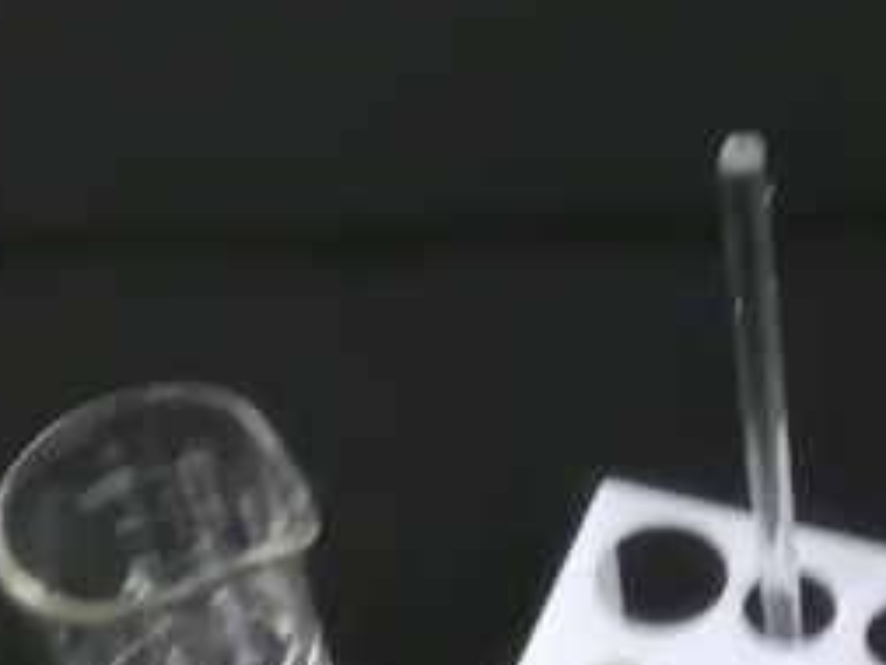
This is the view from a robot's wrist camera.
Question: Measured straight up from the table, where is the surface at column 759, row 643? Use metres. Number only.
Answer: 0.087

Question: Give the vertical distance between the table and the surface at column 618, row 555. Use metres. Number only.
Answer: 0.082

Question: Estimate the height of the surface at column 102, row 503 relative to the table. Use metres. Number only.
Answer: 0.065

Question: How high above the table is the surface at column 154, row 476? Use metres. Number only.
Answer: 0.066

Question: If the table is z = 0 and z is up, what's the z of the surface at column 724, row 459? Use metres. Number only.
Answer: 0.000

